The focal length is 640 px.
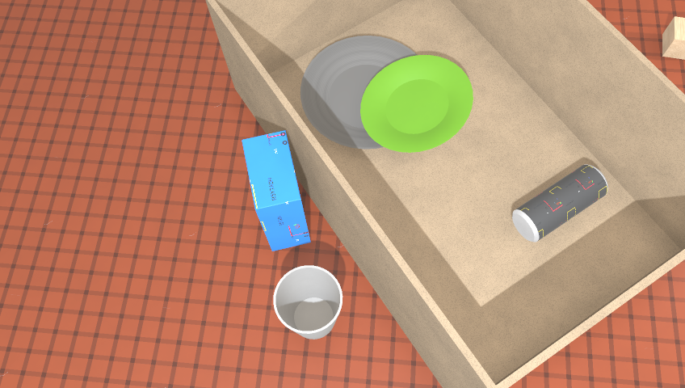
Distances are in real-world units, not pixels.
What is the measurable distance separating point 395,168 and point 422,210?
0.256 ft

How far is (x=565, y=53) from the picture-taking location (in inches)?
35.04

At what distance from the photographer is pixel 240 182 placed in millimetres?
965

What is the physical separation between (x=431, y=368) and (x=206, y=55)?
2.020ft

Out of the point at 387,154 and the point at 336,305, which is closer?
the point at 336,305

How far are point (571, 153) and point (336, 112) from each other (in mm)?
364

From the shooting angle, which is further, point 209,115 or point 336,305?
point 209,115

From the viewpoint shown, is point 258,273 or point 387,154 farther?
point 387,154

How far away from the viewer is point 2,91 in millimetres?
1043

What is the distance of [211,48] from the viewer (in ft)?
3.495

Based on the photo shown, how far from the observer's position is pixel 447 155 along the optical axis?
38.17 inches

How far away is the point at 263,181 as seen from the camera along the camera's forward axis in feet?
2.583

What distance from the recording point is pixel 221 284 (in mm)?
902

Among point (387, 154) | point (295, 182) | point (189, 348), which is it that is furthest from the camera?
point (387, 154)

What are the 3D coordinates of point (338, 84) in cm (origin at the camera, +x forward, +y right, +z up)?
(102.2, -0.7, 17.5)

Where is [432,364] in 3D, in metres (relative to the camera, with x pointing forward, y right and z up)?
(0.812, 0.115, -0.218)

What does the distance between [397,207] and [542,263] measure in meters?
0.220

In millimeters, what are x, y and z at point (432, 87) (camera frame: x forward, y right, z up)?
(979, 138, 163)

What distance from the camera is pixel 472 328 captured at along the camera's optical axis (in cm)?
86.4

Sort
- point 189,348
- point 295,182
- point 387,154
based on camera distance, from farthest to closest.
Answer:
point 387,154, point 189,348, point 295,182

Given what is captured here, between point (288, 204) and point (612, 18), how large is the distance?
0.666 metres

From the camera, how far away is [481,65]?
1033mm

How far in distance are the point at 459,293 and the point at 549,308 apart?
0.405ft
